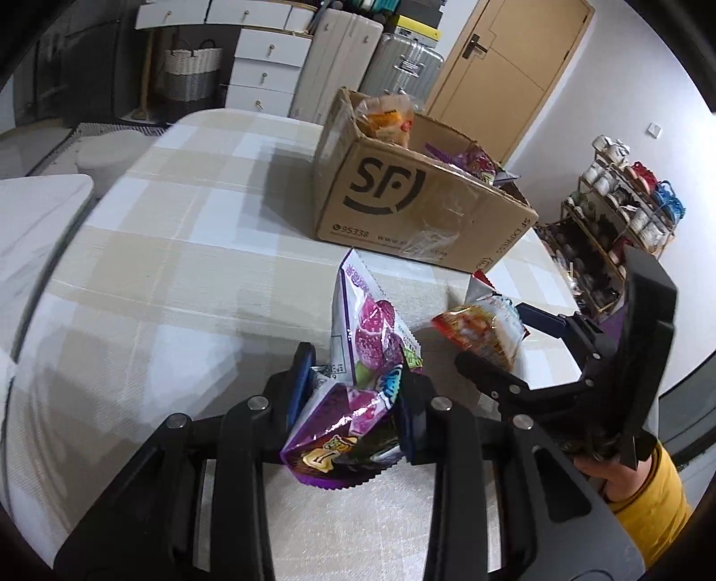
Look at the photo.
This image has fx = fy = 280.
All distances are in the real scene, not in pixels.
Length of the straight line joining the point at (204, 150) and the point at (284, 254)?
roughly 0.207 meters

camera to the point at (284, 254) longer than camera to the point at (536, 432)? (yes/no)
yes

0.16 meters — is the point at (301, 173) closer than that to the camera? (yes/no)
no

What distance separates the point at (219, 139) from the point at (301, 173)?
roughly 0.140 meters

